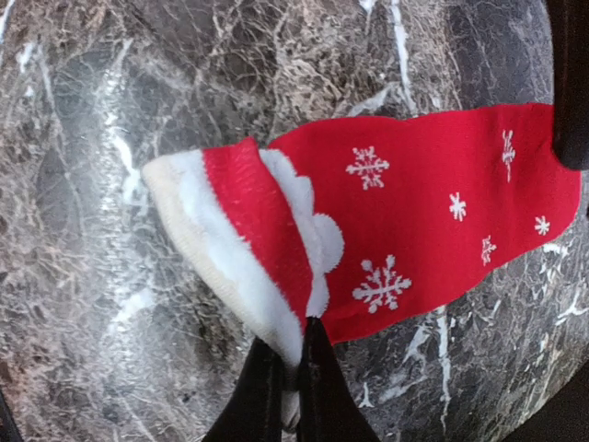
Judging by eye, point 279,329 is 0.067m from the camera.
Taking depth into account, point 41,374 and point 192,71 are 0.141m apart.
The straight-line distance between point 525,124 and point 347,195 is 0.110m.
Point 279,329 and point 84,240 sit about 0.080m from each other.
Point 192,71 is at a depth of 0.100m.
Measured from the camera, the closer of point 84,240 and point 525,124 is point 84,240.
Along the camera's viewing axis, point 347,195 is 0.108m out.
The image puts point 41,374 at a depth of 0.098m.
